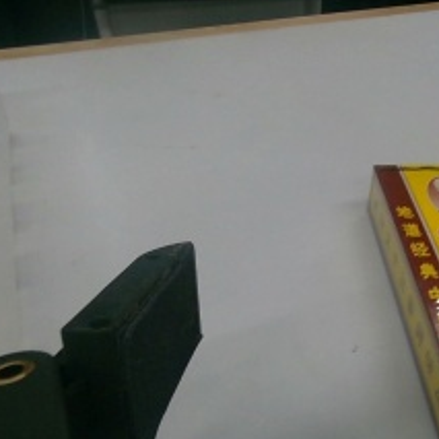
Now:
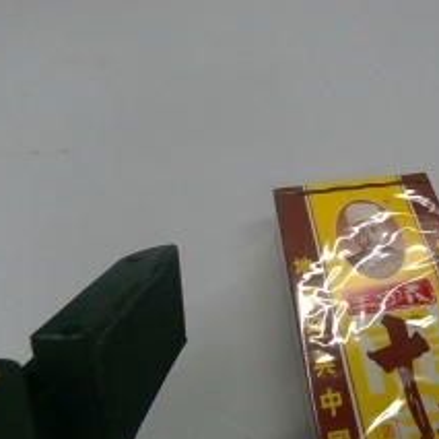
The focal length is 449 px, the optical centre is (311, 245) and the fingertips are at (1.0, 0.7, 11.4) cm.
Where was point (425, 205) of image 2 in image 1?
out of view
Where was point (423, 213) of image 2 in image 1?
out of view
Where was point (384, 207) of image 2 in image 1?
out of view
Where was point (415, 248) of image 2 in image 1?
out of view
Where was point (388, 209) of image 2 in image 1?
out of view
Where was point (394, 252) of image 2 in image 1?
out of view
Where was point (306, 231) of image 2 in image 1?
[403, 192]
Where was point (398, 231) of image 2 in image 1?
out of view
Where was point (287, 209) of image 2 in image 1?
[386, 178]
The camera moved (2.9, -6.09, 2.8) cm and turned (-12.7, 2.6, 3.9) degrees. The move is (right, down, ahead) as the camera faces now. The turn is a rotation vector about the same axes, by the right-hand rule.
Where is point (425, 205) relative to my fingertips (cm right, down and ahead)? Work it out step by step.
Same point in image 1: out of view, so can't triangulate
Estimated depth ~ 16.0 cm
Right of the camera = (x - centre x) * depth / focal length = (425 - 311) * 16.0 / 449 = 4.1 cm
Down from the camera = (y - centre y) * depth / focal length = (205 - 245) * 16.0 / 449 = -1.4 cm
Offset = (right, down, depth) - fingertips = (4.1, -1.4, 16.0) - (1.0, 0.7, 11.4) = (3.1, -2.1, 4.6) cm
Between the fingers? no
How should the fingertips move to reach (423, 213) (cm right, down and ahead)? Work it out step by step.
Same point in image 1: out of view, so can't triangulate
Estimated depth ~ 15.8 cm
Right of the camera = (x - centre x) * depth / focal length = (423 - 311) * 15.8 / 449 = 3.9 cm
Down from the camera = (y - centre y) * depth / focal length = (213 - 245) * 15.8 / 449 = -1.1 cm
Offset = (right, down, depth) - fingertips = (3.9, -1.1, 15.8) - (1.0, 0.7, 11.4) = (2.9, -1.8, 4.4) cm
Between the fingers? no
